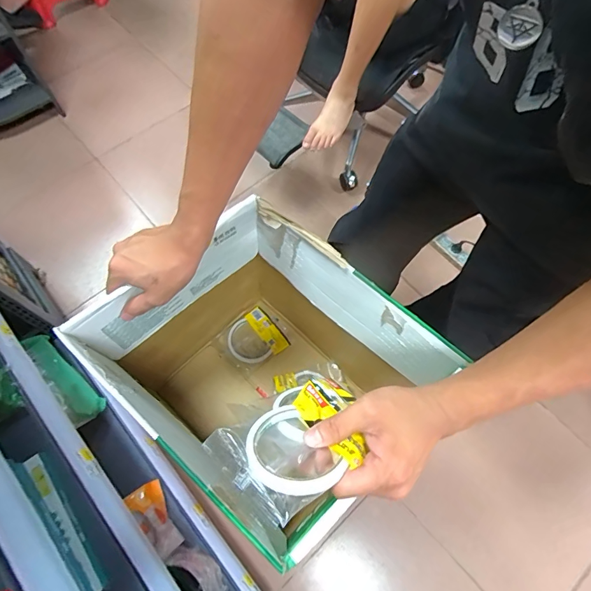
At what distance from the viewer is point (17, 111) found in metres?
1.563

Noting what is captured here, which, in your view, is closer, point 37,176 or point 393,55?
point 393,55

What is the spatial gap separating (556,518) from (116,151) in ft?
6.258

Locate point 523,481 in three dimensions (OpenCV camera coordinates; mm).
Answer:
(652, 532, 1136)

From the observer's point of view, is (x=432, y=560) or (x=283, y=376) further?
(x=432, y=560)

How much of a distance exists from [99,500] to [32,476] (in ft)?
0.370

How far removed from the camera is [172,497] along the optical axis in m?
0.918

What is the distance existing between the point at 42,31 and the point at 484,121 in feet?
7.370

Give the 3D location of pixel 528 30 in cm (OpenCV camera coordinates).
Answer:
(11.7, -13.3, 19.9)

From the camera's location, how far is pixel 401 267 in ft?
2.754

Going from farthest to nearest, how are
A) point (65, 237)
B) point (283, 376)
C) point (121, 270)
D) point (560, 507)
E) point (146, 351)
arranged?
point (65, 237), point (560, 507), point (283, 376), point (146, 351), point (121, 270)

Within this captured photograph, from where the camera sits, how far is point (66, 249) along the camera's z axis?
4.892 ft

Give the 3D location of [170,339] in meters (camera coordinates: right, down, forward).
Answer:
(-0.205, 0.071, 0.649)

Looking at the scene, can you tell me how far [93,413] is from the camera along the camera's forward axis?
0.949 meters

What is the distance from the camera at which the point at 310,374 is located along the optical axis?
0.747 m

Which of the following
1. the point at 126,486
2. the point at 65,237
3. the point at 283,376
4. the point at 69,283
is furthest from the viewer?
the point at 65,237

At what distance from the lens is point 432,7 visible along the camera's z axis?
1132 millimetres

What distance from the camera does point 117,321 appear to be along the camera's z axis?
48.6 cm

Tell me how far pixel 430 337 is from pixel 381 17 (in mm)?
850

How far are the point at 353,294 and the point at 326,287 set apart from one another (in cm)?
4.5

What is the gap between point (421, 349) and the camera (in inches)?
18.42

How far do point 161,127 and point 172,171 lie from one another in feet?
0.728

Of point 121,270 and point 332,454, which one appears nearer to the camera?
point 332,454
